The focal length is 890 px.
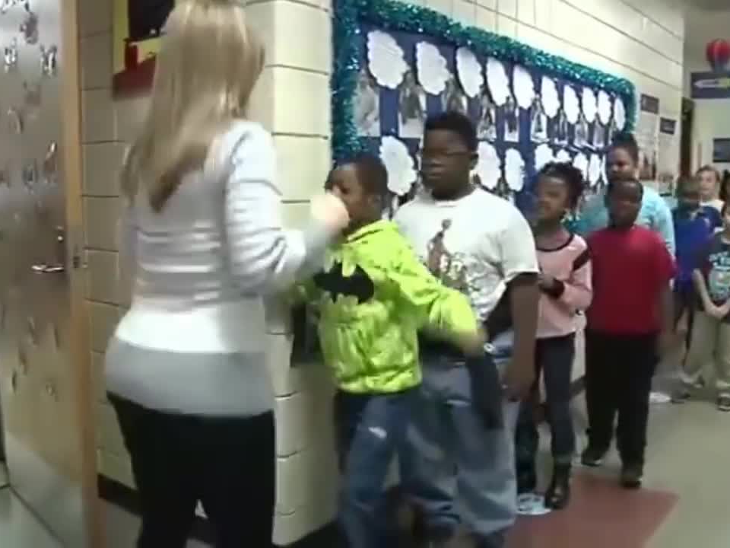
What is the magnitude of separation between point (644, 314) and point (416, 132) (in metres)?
1.20

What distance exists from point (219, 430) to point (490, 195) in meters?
1.38

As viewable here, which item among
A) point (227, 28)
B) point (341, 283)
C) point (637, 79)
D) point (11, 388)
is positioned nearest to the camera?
point (227, 28)

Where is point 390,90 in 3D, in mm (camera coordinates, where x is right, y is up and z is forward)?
(92, 664, 3220)

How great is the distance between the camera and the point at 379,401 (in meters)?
2.48

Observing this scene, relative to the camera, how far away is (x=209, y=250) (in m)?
1.52

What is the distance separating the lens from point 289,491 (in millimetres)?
2930

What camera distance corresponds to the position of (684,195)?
616 centimetres

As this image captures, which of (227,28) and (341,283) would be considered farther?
(341,283)

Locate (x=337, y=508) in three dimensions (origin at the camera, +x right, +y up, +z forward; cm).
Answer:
(-10, -82, 312)

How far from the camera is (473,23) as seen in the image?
376 centimetres

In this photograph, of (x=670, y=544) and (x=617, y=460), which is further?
(x=617, y=460)

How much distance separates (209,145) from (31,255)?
207 cm

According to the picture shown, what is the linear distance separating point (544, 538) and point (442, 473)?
64cm

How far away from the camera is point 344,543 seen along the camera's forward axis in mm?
2993

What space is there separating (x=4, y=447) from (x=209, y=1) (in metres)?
3.08

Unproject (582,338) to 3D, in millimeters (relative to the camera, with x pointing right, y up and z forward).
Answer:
(1200, -354, 4894)

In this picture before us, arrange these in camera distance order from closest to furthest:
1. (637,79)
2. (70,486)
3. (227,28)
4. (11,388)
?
1. (227,28)
2. (70,486)
3. (11,388)
4. (637,79)

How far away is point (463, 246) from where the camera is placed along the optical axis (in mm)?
2585

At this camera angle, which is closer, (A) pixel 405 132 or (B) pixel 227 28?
(B) pixel 227 28

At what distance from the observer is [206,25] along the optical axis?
1499mm

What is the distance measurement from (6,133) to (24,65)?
1.23ft

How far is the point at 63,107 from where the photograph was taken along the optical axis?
2797mm
